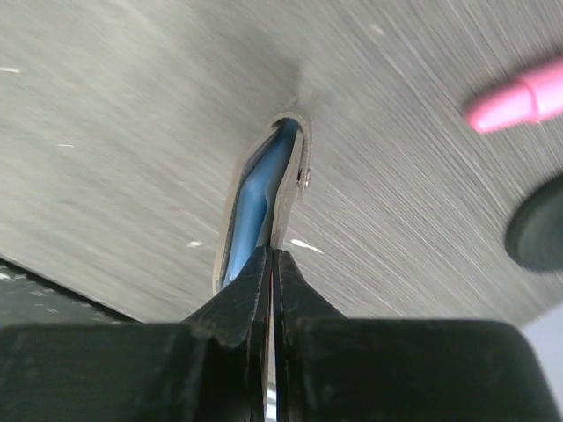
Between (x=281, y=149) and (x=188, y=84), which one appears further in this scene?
(x=188, y=84)

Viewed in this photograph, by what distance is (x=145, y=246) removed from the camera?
28.9 cm

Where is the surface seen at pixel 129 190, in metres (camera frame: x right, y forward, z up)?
(-0.105, 0.262, 0.014)

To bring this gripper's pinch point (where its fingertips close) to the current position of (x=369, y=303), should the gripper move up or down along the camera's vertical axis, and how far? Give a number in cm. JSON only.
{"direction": "down", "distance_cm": 7.2}

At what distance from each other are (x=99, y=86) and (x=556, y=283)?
18.11 inches

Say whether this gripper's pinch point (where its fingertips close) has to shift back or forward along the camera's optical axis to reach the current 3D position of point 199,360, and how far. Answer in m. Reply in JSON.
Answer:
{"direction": "back", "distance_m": 0.115}

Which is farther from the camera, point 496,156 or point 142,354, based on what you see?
point 496,156

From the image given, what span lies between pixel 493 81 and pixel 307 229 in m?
0.169

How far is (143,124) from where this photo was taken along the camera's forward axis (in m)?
0.238

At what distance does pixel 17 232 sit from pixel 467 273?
38.3 centimetres

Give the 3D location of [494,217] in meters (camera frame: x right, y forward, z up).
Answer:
(0.186, 0.332, -0.006)

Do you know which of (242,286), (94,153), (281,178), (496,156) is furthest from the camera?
(496,156)

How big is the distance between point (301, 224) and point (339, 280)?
76 mm

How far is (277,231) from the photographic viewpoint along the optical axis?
14.9cm

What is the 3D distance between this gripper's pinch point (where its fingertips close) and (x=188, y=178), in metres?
0.136

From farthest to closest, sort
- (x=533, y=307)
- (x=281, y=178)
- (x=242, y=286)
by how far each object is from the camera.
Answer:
(x=533, y=307)
(x=281, y=178)
(x=242, y=286)

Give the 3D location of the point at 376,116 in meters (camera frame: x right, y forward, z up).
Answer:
(0.065, 0.262, 0.065)

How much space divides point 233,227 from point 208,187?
120 mm

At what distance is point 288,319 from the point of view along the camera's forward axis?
0.077m

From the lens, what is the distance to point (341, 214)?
11.92 inches

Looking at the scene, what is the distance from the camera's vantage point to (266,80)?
0.775 feet

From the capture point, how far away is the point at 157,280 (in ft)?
1.015

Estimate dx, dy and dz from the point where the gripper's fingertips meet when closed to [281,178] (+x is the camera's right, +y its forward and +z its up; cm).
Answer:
(0.4, 0.1, 3.0)

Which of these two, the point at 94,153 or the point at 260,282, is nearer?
the point at 260,282

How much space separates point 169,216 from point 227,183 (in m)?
0.050

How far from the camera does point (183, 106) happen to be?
9.31 inches

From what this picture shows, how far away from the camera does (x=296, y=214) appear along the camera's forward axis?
0.969 ft
